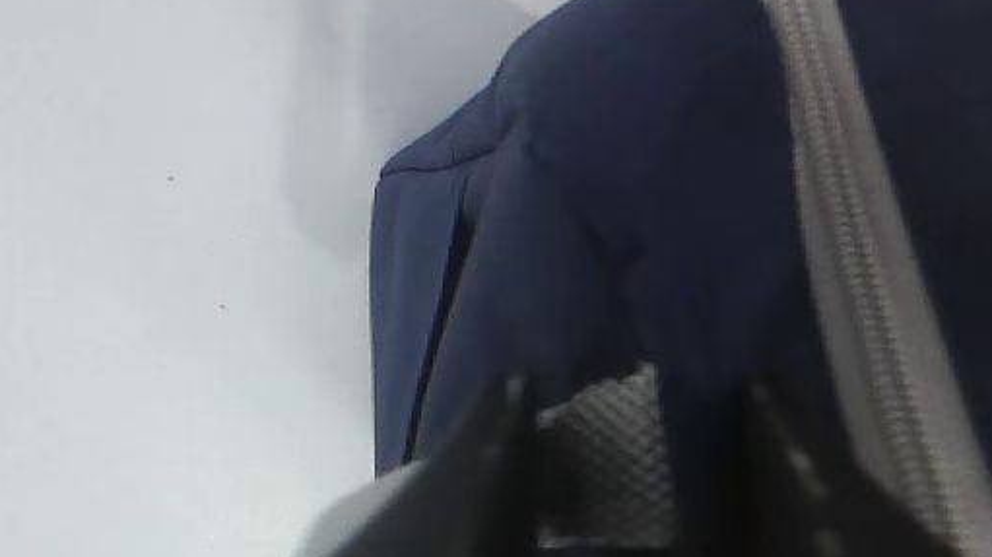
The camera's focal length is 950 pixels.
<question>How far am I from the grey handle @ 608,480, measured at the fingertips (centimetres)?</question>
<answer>2.1</answer>
